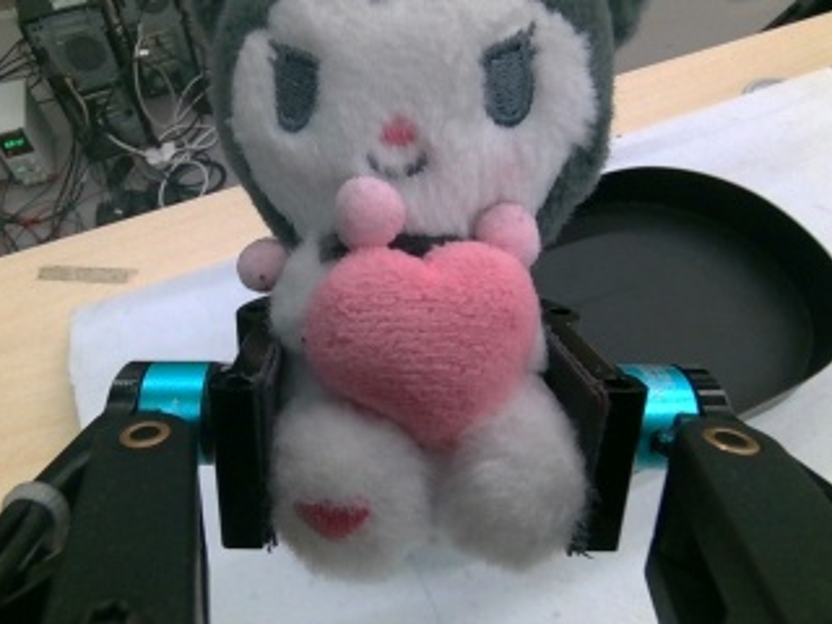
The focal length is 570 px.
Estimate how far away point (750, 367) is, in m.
0.293
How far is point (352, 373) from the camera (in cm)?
7.9
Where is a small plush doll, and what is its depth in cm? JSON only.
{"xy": [412, 110], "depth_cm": 8.4}
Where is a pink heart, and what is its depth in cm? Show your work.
Location: (422, 326)
Opposite edges: (334, 270), (516, 380)
Apparent span = sqrt((516 - 334)^2 + (380 - 270)^2) = 213 px
Real span: about 3.1 cm
Distance from the camera = focal length * real span / apparent span = 570 * 3.1 / 213 = 8.3 cm
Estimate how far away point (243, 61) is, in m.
0.087
